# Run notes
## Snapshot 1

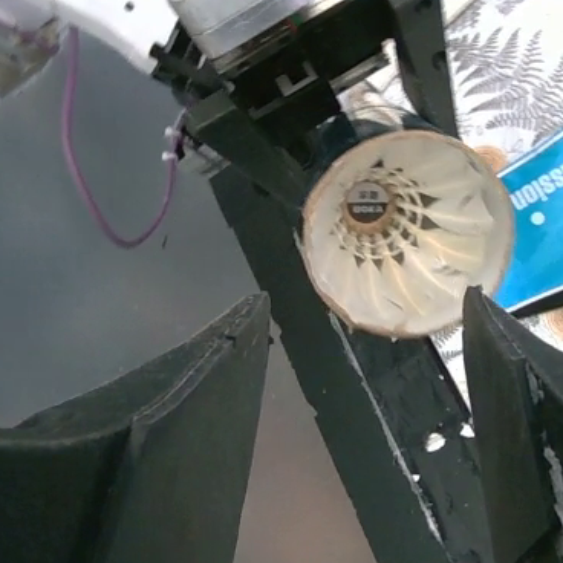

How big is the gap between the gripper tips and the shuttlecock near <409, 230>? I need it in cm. 5.1
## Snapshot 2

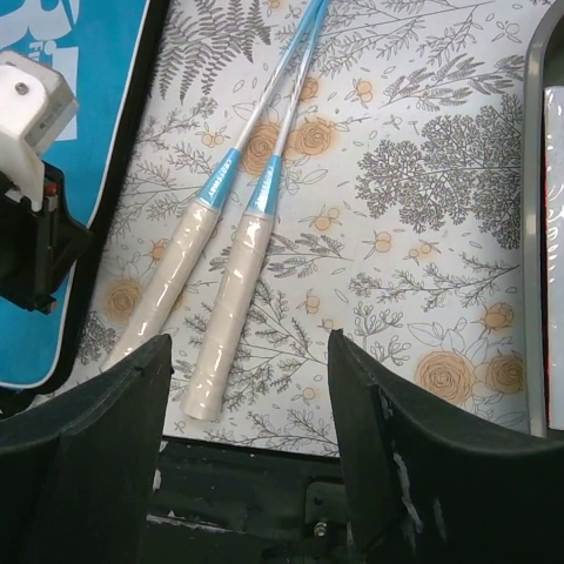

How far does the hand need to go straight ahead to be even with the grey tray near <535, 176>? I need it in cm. 13.1
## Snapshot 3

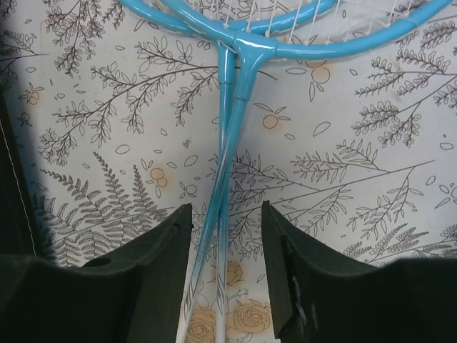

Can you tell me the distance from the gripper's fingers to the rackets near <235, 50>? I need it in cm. 8.3
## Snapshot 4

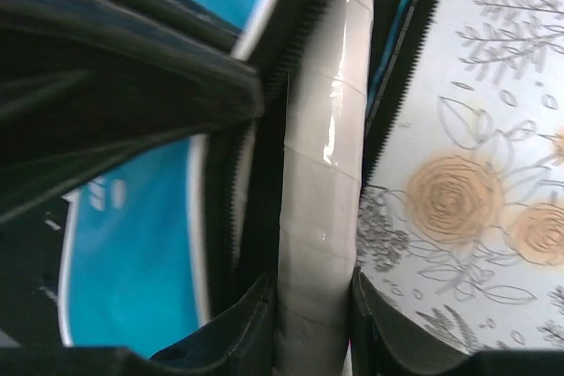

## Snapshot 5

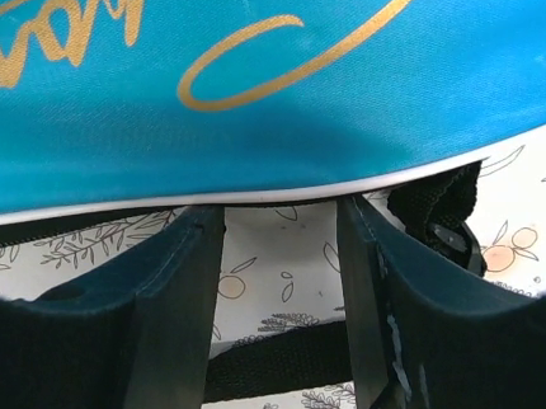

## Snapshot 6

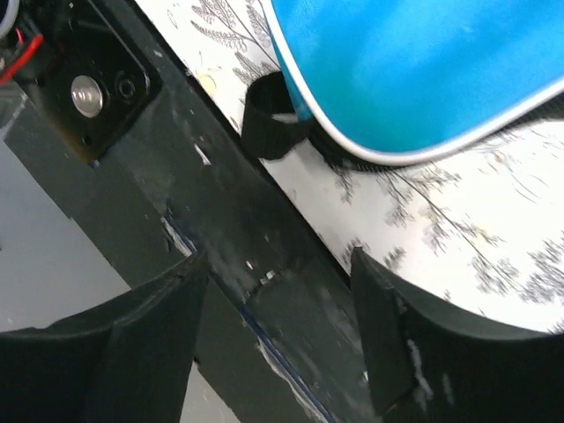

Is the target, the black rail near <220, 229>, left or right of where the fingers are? left
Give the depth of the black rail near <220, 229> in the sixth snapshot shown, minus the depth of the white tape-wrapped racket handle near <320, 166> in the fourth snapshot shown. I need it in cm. 6.5
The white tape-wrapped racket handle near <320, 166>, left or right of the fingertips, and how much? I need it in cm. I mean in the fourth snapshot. 0.2 to the right
